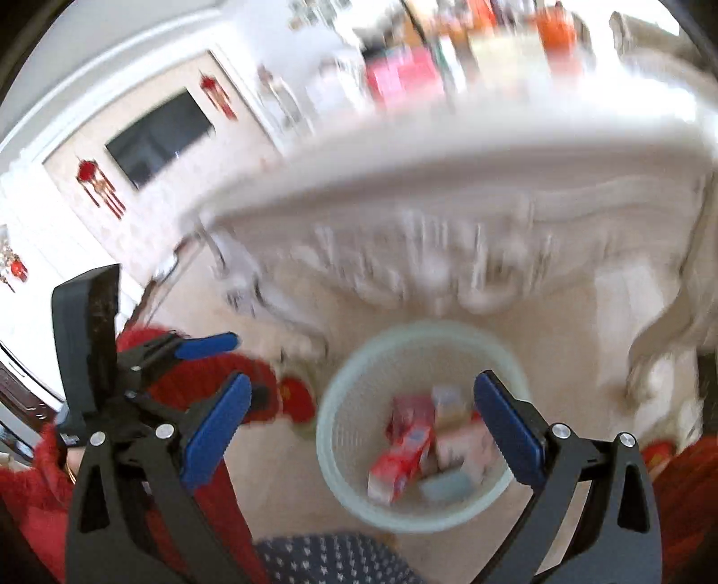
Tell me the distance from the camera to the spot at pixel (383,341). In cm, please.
approximately 36.7 cm
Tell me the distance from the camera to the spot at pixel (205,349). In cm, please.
approximately 20.8 cm
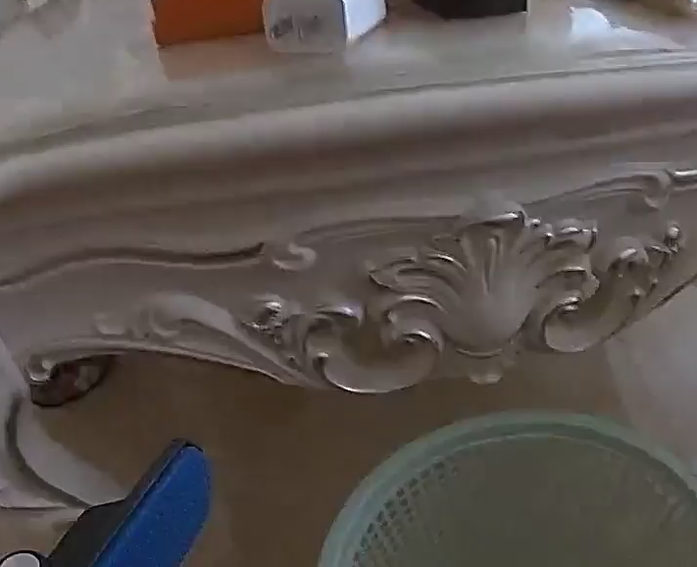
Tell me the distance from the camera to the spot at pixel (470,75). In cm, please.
approximately 22.2 cm
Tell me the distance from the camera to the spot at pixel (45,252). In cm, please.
approximately 29.6 cm
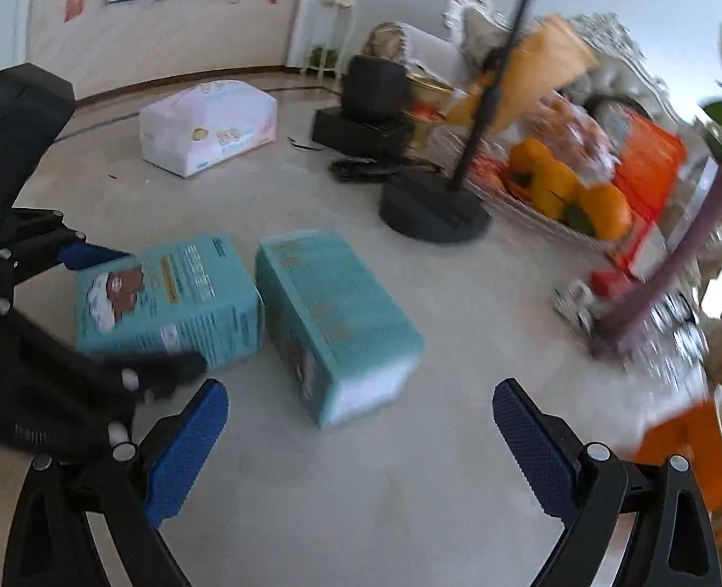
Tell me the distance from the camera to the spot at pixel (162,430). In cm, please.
approximately 7.4 cm
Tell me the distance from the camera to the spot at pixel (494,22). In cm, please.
approximately 129.9 cm
